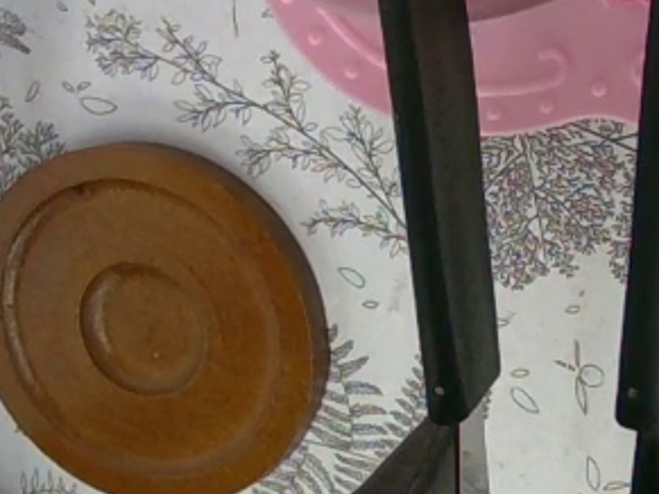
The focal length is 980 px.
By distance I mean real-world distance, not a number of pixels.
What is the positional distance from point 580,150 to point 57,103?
15.3cm

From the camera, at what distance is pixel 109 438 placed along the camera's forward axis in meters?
0.316

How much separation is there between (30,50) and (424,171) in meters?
0.223

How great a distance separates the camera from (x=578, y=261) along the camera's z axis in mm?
256

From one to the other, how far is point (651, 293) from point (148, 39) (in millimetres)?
211

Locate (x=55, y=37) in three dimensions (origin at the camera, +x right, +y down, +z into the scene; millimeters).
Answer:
(-74, -58, 304)

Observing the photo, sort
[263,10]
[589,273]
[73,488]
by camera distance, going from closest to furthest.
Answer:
1. [589,273]
2. [263,10]
3. [73,488]

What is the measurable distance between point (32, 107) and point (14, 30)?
0.022 meters

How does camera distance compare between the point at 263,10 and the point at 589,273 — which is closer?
the point at 589,273

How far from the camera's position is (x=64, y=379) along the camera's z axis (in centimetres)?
31.8

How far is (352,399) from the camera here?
29.2 cm

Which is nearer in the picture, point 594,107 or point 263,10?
point 594,107

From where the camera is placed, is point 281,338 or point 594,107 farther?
point 281,338

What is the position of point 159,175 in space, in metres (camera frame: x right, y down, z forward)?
(-0.044, -0.019, 0.289)

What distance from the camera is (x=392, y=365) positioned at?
285mm

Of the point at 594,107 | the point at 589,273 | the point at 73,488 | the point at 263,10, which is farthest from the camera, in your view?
the point at 73,488

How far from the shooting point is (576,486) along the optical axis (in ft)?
0.883

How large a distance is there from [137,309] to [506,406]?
0.112 m

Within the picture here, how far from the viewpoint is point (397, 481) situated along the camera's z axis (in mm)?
112

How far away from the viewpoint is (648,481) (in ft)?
0.379

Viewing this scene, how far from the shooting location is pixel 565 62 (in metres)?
0.235

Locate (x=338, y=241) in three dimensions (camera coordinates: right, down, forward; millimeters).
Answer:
(4, -1, 283)

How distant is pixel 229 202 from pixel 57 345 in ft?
0.248
